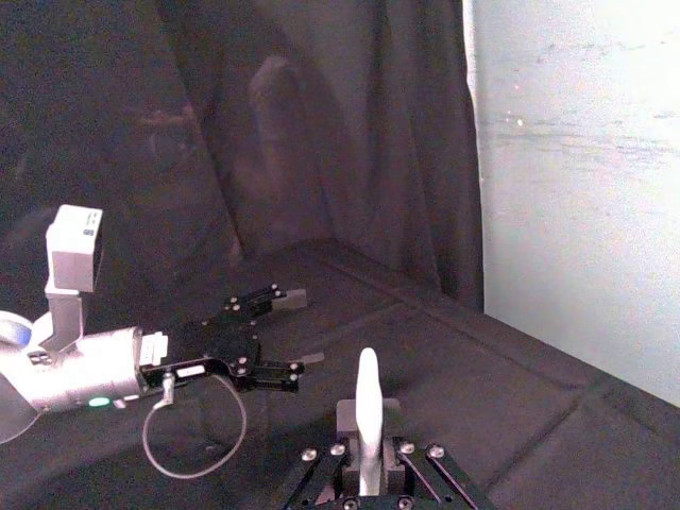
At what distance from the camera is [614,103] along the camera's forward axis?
602mm

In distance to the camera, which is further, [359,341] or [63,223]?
[359,341]

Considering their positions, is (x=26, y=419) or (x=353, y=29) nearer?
(x=26, y=419)

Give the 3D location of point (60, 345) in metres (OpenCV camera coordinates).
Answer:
(-0.215, 0.070, 0.319)

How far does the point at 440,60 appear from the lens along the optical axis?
757 millimetres

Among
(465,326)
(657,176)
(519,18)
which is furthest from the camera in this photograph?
(519,18)

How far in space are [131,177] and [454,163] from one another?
596mm

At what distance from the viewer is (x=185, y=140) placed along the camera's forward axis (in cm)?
73.4

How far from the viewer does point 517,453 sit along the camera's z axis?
35.5 centimetres

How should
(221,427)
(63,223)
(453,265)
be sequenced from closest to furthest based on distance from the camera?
(63,223)
(221,427)
(453,265)

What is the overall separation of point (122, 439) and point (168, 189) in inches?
17.50

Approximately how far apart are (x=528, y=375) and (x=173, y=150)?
650mm

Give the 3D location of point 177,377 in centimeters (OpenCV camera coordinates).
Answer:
(-13.9, 10.5, 35.8)

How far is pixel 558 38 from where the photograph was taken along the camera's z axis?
63.6 centimetres

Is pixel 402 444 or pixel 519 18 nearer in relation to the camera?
pixel 402 444

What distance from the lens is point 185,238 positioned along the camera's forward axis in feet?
2.60

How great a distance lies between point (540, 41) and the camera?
0.66 meters

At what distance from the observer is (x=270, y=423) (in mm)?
434

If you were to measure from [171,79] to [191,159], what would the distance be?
0.445 ft

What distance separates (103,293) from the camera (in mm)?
767

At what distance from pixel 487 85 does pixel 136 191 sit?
66.3cm

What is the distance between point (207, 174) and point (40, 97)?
269mm

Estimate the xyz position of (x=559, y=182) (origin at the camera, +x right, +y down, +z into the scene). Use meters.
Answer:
(0.379, -0.127, 0.717)
